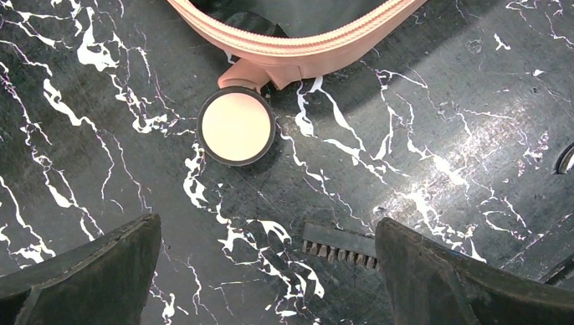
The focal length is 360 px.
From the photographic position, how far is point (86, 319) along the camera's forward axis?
0.09m

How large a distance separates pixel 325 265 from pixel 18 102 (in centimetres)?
30.8

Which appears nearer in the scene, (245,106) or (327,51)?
(327,51)

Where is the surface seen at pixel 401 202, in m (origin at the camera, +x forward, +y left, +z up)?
(0.287, -0.090, -0.032)

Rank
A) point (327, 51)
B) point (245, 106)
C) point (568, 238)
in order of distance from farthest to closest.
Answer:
point (568, 238), point (245, 106), point (327, 51)

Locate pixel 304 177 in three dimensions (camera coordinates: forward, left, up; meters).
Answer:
(0.294, -0.014, -0.013)

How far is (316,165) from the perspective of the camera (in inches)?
11.55

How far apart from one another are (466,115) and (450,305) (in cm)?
23.1

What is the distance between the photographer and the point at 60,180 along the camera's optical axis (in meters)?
0.31

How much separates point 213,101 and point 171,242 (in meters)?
0.13

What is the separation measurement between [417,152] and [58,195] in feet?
1.01

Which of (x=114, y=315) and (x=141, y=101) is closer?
(x=114, y=315)

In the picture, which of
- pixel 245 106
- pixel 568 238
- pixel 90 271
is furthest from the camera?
pixel 568 238

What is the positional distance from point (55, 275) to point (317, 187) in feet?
0.74

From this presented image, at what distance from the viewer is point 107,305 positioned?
0.10 meters

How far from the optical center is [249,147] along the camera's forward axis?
25.1 cm

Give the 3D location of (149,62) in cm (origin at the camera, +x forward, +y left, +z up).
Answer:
(30.7, 11.8, 8.5)

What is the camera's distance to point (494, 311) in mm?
71

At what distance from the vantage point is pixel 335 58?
0.20 m

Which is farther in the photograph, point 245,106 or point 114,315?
point 245,106

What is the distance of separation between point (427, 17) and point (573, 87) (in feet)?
0.39

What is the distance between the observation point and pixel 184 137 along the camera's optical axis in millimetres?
303

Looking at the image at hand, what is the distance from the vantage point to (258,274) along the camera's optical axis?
29.5 cm
